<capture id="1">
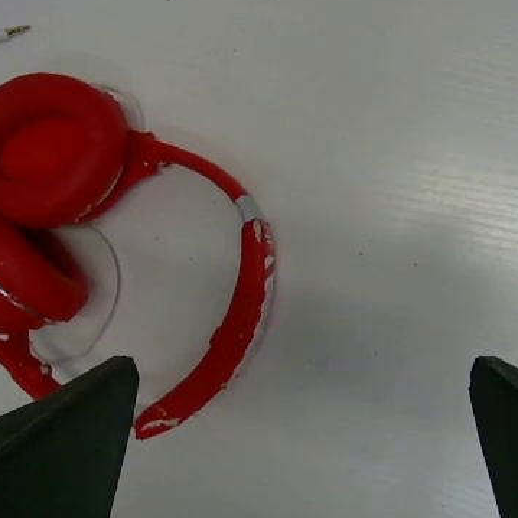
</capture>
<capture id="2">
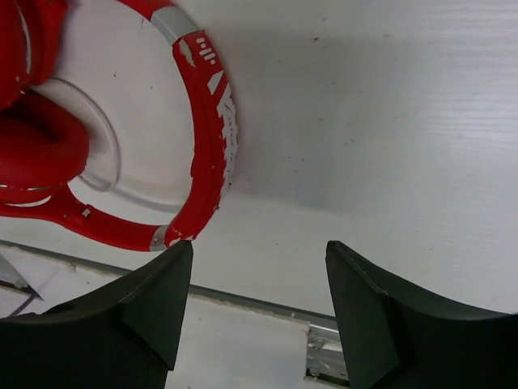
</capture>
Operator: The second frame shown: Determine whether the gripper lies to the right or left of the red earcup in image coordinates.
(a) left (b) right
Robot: (b) right
